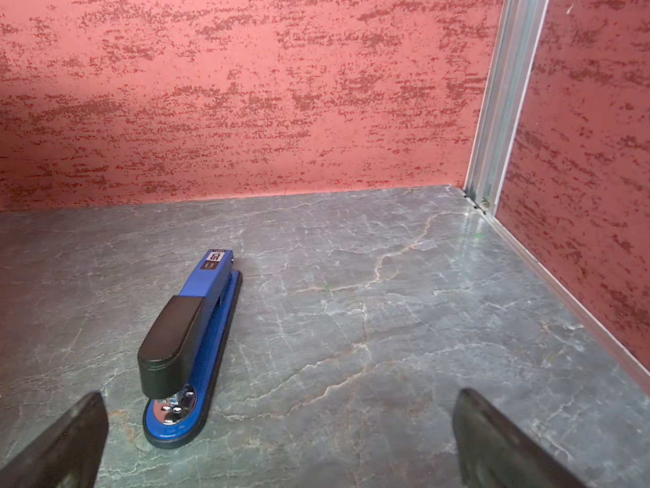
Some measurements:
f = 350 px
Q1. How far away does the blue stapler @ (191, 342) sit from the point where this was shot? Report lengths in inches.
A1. Around 8.6 in

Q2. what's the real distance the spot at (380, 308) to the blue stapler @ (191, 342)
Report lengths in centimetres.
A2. Around 16.6 cm

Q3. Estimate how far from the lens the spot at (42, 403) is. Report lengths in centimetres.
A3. Around 23.1 cm

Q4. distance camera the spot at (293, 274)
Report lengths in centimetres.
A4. Around 35.0 cm

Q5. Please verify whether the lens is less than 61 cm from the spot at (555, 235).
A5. Yes

